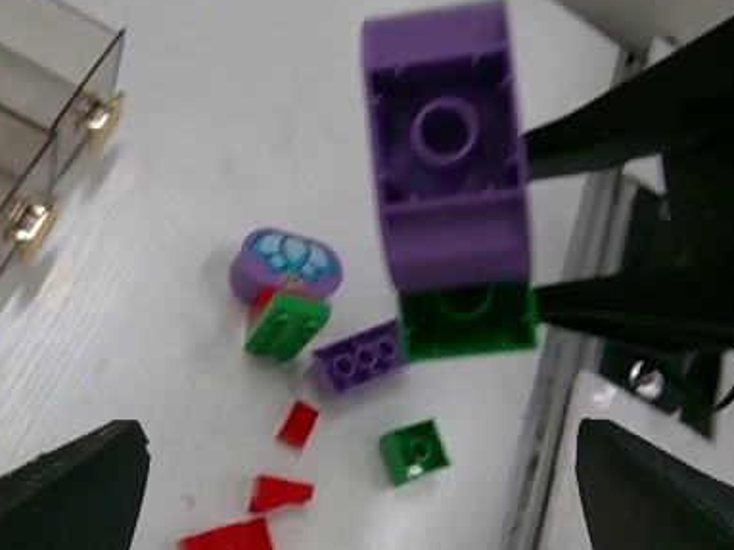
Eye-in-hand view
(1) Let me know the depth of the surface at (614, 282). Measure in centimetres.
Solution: About 18.5 cm.
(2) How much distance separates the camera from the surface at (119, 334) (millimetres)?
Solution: The surface at (119, 334) sits about 421 mm away.
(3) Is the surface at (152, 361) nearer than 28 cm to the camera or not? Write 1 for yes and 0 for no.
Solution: 0
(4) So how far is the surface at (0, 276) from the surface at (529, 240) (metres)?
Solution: approx 0.343 m
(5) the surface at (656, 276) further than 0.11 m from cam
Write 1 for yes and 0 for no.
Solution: 1
